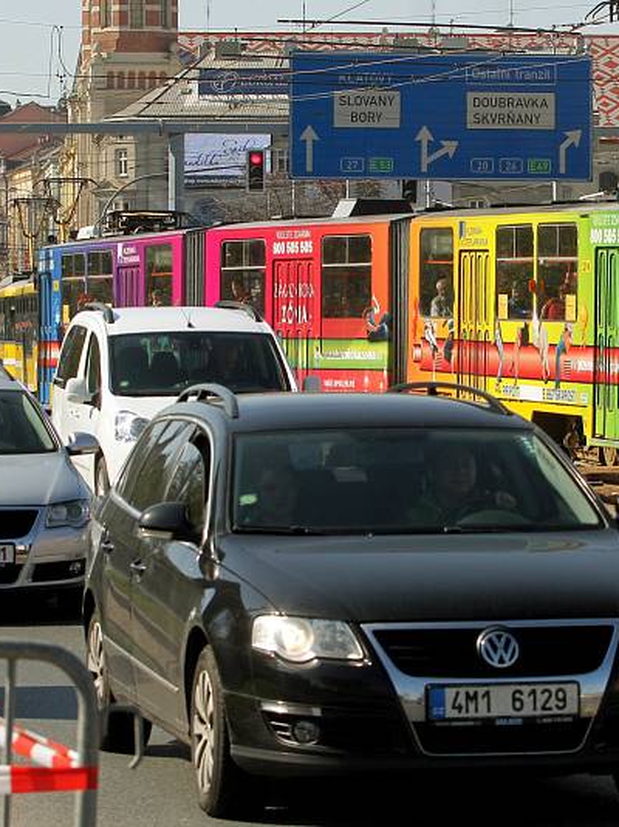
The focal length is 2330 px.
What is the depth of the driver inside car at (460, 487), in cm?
853.9
